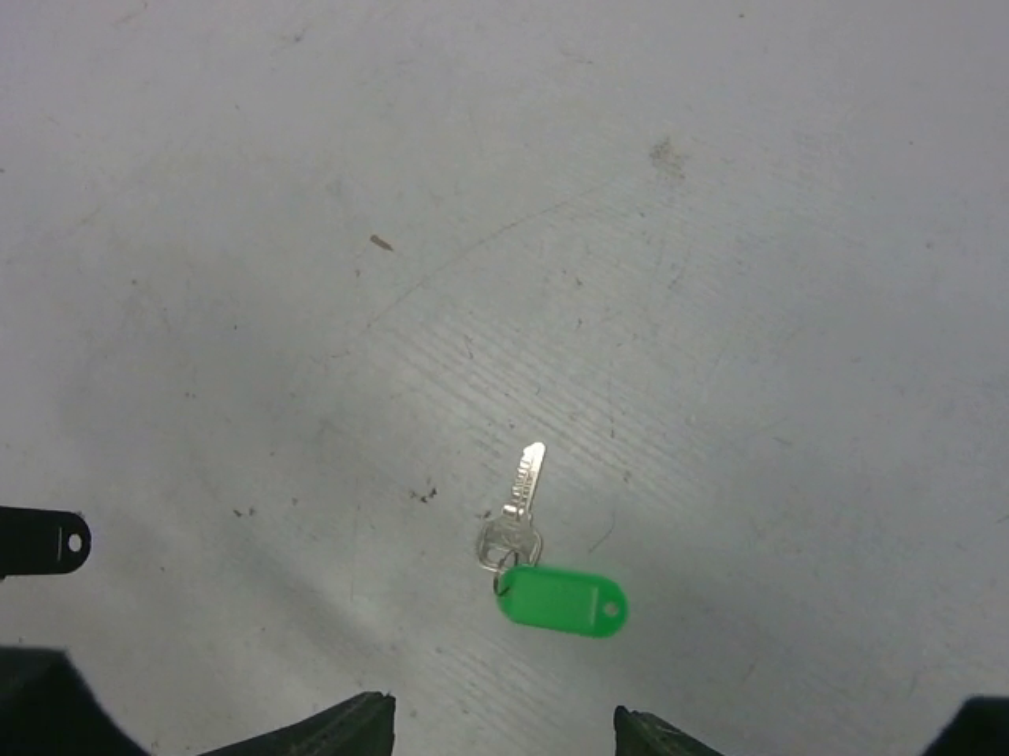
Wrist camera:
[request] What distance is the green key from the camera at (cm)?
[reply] About 22.5 cm.
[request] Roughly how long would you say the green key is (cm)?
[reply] About 4.8 cm.
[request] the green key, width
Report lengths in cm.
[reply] About 2.1 cm.
